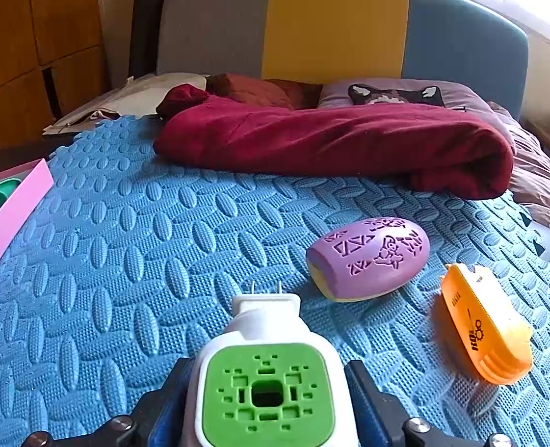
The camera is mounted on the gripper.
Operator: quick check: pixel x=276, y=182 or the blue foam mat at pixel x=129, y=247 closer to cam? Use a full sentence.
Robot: Of the two, pixel x=276, y=182 and the blue foam mat at pixel x=129, y=247, the one nearest the camera is the blue foam mat at pixel x=129, y=247.
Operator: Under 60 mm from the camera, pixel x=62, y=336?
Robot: No
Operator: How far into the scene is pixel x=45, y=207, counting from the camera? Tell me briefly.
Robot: In camera coordinates, pixel x=45, y=207 has a depth of 215 mm.
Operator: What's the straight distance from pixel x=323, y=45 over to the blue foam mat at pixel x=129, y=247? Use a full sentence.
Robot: From pixel x=323, y=45 to the blue foam mat at pixel x=129, y=247 it is 769 mm.
